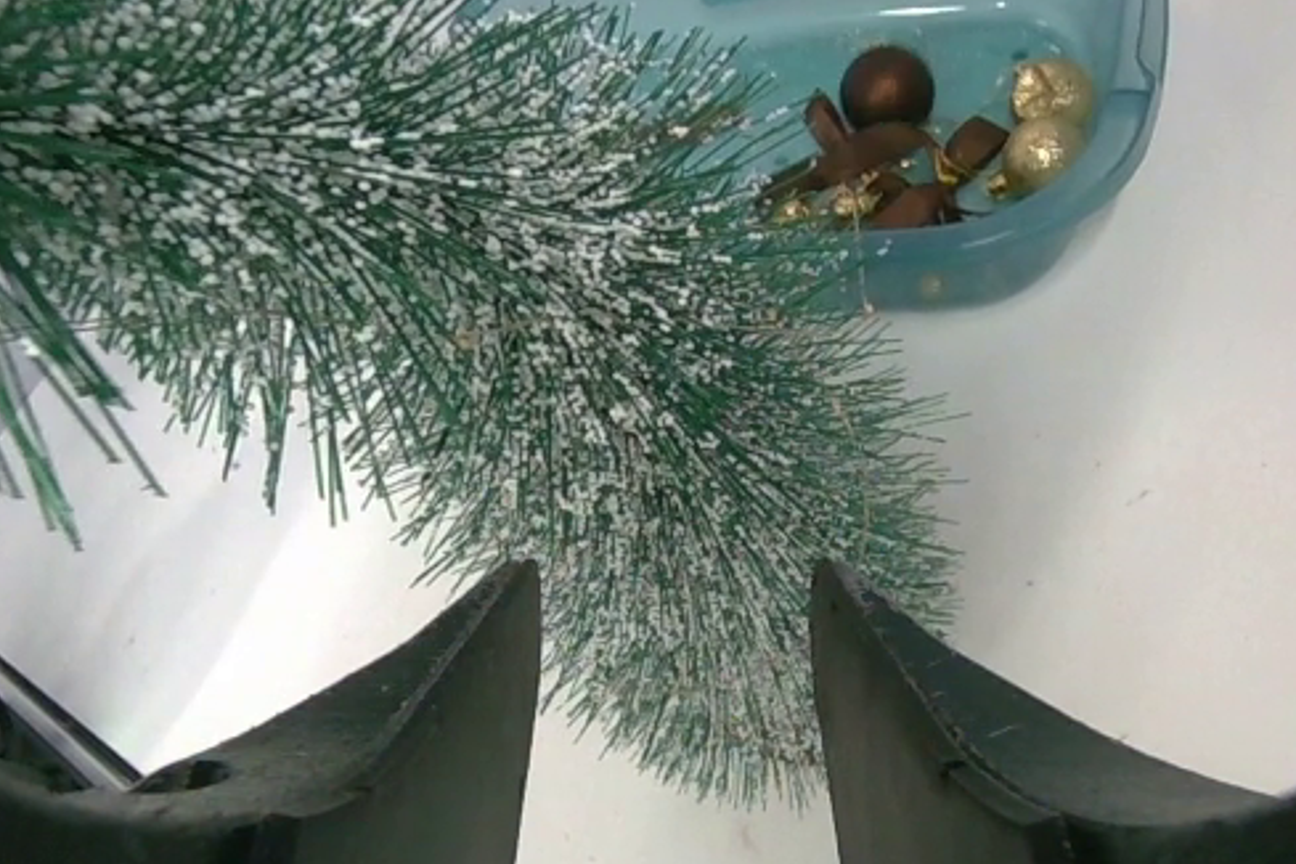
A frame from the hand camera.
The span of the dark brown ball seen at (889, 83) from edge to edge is 4.6 cm.
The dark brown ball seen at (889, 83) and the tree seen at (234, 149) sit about 45.9 cm from each other.
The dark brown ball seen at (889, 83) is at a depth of 51.1 cm.
